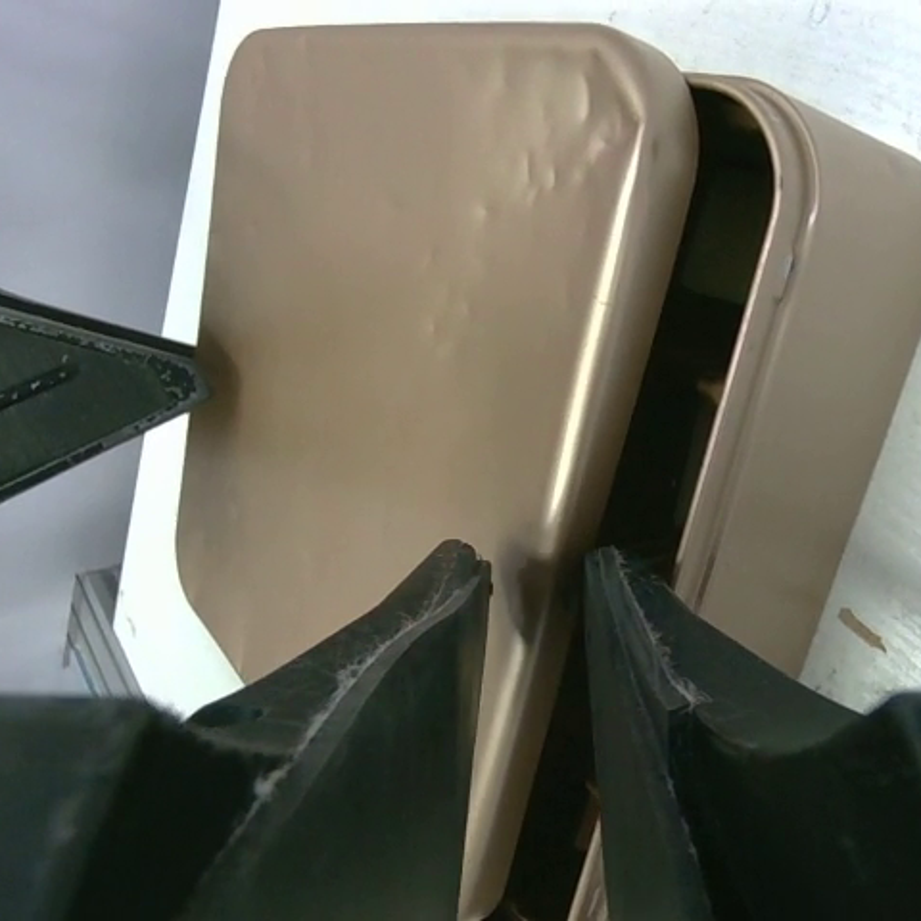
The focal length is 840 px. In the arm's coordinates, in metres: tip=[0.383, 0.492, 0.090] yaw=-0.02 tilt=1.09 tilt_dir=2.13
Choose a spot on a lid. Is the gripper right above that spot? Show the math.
Lid: at (413, 288)
Going straight down, the gripper lands at: (531, 561)
Error right in the image: about -0.029 m
Error up in the image: about 0.051 m
Image right, in the arm's axes = (cos(yaw), sin(yaw)) = (cos(-0.02), sin(-0.02)) = (1.000, -0.020)
Image up, in the arm's axes = (-sin(yaw), cos(yaw)) = (0.020, 1.000)
Move = error right * image right + error up * image up = -0.029 * (1.000, -0.020) + 0.051 * (0.020, 1.000) = (-0.028, 0.052) m
Target = tip + move = (0.383, 0.492) + (-0.028, 0.052) = (0.355, 0.544) m
Length of the move = sqrt((-0.028)^2 + 0.052^2) = 0.059 m
Lined up (within 0.02 m)? 0.059 >= 0.02, so no
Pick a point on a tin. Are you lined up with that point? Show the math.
Tin: at (845, 346)
Going straight down, the gripper lands at: (531, 561)
Error right in the image: about 0.040 m
Error up in the image: about 0.039 m
Image right, in the arm's axes = (cos(yaw), sin(yaw)) = (cos(-0.02), sin(-0.02)) = (1.000, -0.020)
Image up, in the arm's axes = (-sin(yaw), cos(yaw)) = (0.020, 1.000)
Move = error right * image right + error up * image up = 0.040 * (1.000, -0.020) + 0.039 * (0.020, 1.000) = (0.041, 0.038) m
Target = tip + move = (0.383, 0.492) + (0.041, 0.038) = (0.424, 0.530) m
Length of the move = sqrt(0.041^2 + 0.038^2) = 0.056 m
Lined up (within 0.02 m)? 0.056 >= 0.02, so no
